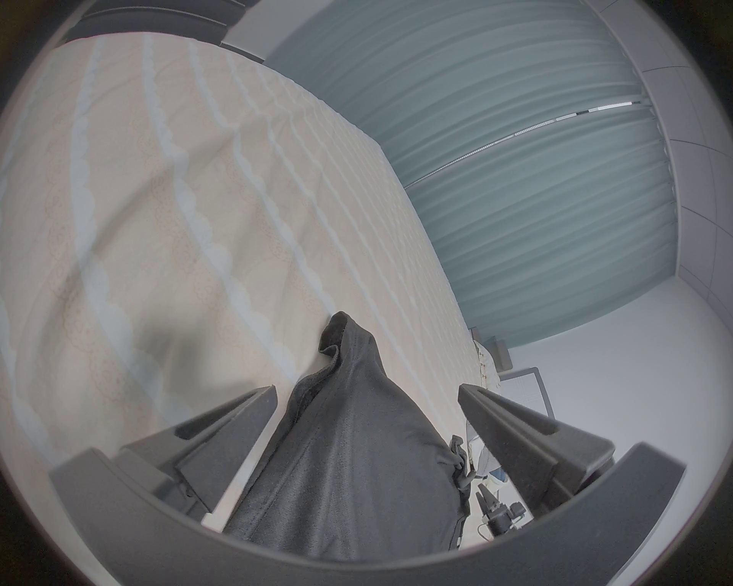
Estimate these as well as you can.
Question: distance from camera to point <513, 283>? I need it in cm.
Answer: Approximately 131.8 cm

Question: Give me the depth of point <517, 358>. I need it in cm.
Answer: Approximately 146.7 cm

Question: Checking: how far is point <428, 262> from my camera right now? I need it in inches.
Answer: Approximately 30.5 in

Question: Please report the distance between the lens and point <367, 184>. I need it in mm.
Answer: Approximately 459 mm

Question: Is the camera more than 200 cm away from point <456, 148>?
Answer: Nope

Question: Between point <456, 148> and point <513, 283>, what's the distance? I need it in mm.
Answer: Approximately 1065 mm

